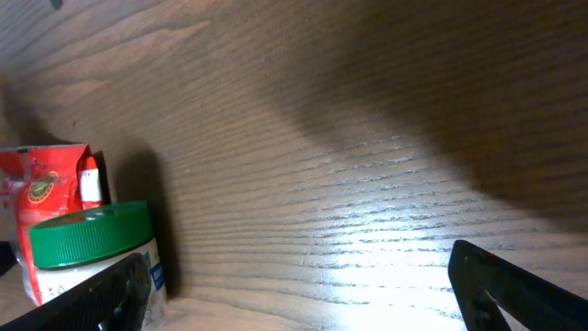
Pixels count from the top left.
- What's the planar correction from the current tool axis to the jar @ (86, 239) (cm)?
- left 11.6 cm, down 3.7 cm
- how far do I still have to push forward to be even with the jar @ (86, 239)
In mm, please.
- 62 mm
